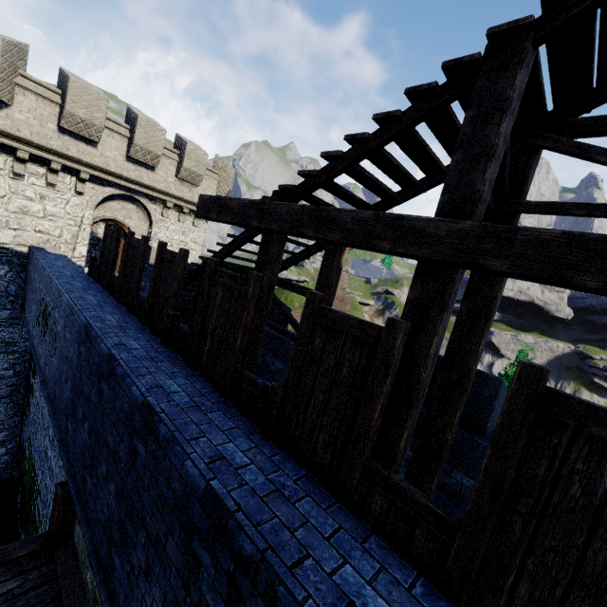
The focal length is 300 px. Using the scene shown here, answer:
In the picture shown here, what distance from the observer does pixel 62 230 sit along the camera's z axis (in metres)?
13.1

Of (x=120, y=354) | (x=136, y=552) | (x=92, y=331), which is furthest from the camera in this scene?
(x=92, y=331)

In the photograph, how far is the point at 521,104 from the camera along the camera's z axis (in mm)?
3414

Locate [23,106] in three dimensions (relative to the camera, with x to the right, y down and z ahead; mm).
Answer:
(-10014, -7031, 10844)

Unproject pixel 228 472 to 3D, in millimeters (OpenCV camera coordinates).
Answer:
(-672, 1508, 2703)

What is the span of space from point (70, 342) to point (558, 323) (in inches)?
3301

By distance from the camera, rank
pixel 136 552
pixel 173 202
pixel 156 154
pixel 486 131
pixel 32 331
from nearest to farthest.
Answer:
pixel 486 131 < pixel 136 552 < pixel 32 331 < pixel 156 154 < pixel 173 202

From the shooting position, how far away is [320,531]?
234cm

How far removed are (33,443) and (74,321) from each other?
825 centimetres

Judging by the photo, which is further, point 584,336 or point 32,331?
point 584,336

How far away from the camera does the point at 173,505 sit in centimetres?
282

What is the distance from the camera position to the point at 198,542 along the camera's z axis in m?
2.49

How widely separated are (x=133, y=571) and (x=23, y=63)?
15703mm

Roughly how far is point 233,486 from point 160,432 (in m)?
1.05

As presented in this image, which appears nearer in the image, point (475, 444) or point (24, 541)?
point (475, 444)

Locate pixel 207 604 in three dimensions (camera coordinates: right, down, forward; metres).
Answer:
(-0.74, 2.33, 2.35)

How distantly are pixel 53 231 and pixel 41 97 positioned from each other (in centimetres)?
496

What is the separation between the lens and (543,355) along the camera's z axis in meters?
63.7

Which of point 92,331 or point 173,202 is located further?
point 173,202

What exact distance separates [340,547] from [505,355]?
76.2 m

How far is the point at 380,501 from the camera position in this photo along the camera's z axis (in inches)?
98.3

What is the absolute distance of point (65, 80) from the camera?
11406 millimetres

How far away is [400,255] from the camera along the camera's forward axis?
9.88 ft
